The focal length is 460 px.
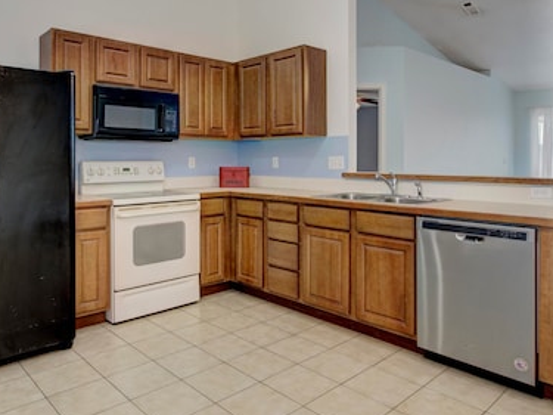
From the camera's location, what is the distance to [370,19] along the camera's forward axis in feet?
19.8

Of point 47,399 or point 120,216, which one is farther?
point 120,216

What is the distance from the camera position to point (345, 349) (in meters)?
2.99

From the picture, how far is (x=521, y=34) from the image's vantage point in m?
6.25

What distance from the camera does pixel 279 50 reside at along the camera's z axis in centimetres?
407

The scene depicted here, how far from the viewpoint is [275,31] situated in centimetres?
432

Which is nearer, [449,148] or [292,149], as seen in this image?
[292,149]

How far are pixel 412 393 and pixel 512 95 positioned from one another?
8.25 m

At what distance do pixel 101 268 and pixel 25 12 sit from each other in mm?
2020

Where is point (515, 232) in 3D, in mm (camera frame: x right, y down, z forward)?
(1177, 115, 2380)

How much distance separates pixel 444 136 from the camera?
658cm

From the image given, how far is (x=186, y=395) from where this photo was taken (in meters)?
2.37

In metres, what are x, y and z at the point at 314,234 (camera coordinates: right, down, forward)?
(0.27, 0.18, 3.37)

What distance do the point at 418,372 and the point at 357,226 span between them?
3.01ft

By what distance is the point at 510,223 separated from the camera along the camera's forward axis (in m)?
2.40

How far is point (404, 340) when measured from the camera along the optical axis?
3003 millimetres

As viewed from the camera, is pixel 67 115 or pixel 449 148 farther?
pixel 449 148

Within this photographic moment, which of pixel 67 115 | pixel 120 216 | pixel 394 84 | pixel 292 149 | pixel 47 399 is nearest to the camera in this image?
pixel 47 399

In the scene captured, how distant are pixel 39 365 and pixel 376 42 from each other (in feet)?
17.8

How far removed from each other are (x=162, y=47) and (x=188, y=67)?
399 mm

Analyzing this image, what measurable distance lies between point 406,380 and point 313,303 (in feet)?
3.15

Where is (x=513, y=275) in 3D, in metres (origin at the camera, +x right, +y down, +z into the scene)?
(1.17, 0.33, 2.41)

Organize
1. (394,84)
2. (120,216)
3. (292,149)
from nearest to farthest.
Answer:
(120,216) < (292,149) < (394,84)
